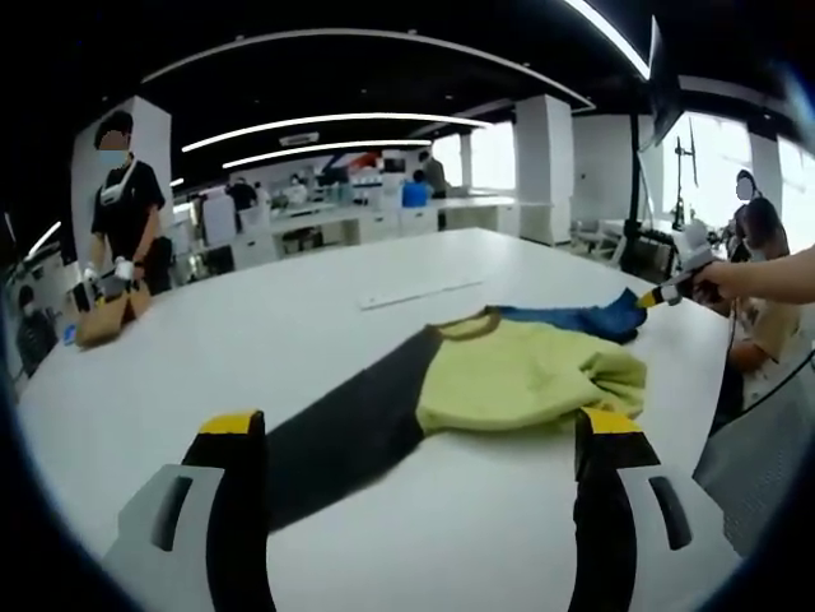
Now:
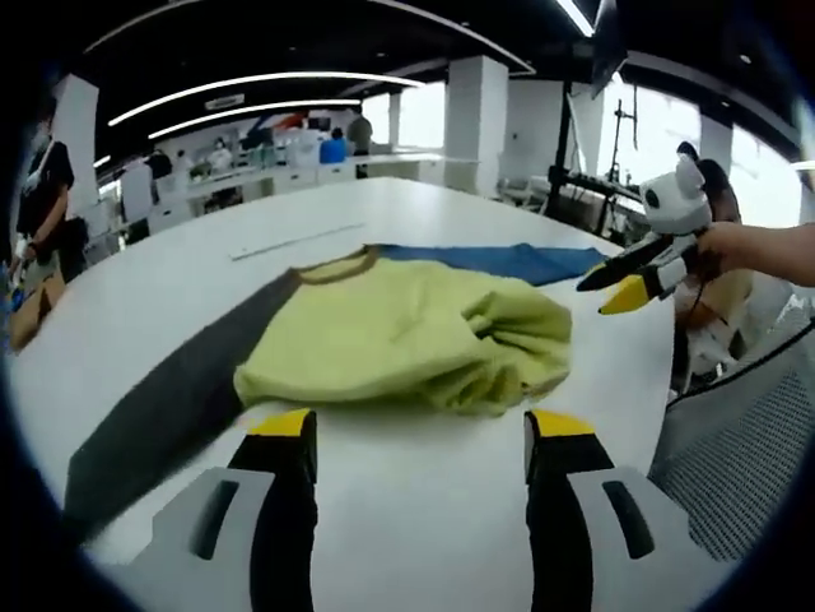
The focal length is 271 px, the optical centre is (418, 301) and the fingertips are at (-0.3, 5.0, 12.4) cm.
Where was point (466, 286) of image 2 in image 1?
[574, 345]
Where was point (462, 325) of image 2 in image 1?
[581, 377]
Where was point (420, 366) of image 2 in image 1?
[558, 405]
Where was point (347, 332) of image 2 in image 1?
[495, 381]
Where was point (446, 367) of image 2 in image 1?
[574, 406]
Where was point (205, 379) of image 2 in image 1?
[387, 412]
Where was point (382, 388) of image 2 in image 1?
[534, 419]
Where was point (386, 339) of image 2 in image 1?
[525, 386]
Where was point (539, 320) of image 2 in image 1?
[626, 372]
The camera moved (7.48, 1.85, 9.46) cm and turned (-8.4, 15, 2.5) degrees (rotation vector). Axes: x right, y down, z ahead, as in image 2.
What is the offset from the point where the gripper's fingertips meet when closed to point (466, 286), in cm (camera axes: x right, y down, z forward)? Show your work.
Match in image 1: (574, 345)
Lens distortion: too large to triangulate
Depth by eye ≈ 29.2 cm
Right of the camera = (x − centre x) × depth / focal length = (466 − 418) × 29.2 / 271 = 5.2 cm
Down from the camera = (y − centre y) × depth / focal length = (286 − 301) × 29.2 / 271 = -1.6 cm
Offset = (right, down, depth) − fingertips = (5.2, -1.6, 29.2) − (-0.3, 5.0, 12.4) = (5.5, -6.6, 16.8) cm
Would the fingertips close on that exact spot? no
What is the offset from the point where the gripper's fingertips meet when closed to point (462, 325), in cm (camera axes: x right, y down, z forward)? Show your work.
Match in image 1: (581, 377)
Lens distortion: too large to triangulate
Depth by eye ≈ 17.8 cm
Right of the camera = (x − centre x) × depth / focal length = (462 − 418) × 17.8 / 271 = 2.9 cm
Down from the camera = (y − centre y) × depth / focal length = (325 − 301) × 17.8 / 271 = 1.6 cm
Offset = (right, down, depth) − fingertips = (2.9, 1.6, 17.8) − (-0.3, 5.0, 12.4) = (3.2, -3.4, 5.4) cm
Would the fingertips close on that exact spot? no
